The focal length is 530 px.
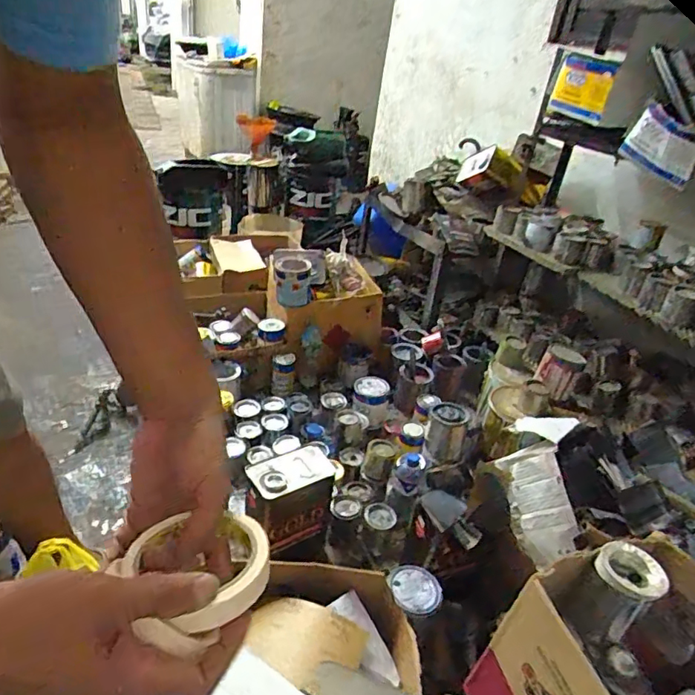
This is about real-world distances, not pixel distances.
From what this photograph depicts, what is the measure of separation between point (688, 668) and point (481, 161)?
144.4 centimetres

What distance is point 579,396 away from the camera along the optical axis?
4.874 feet

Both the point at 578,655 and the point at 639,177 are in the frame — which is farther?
the point at 639,177

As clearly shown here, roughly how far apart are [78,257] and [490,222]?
4.798 ft

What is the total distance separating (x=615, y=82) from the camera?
4.103 ft

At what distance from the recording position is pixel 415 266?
2.182 meters

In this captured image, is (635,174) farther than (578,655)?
Yes

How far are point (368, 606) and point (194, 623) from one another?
2.372 ft

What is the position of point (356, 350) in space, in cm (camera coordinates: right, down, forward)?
(2.8, 1.0, 162.5)

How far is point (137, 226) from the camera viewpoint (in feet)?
1.376

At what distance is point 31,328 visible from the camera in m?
2.161

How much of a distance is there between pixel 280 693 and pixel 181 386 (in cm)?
41.5

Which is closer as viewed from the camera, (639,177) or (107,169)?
(107,169)

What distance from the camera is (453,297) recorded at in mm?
1988

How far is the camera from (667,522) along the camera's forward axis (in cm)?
98.2

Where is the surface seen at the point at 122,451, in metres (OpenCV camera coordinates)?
(-0.600, 0.279, 1.415)

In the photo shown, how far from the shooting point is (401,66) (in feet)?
8.233

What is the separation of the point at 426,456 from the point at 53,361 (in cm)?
162.1

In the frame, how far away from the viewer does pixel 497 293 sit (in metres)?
1.844

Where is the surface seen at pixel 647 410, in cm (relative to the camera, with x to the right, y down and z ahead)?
(76.3, 15.9, 136.1)

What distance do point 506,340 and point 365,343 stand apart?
42.6 centimetres

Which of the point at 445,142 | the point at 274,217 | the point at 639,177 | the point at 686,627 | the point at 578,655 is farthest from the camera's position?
the point at 274,217

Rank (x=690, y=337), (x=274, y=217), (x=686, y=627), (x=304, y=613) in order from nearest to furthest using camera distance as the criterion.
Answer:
(x=686, y=627) → (x=304, y=613) → (x=690, y=337) → (x=274, y=217)
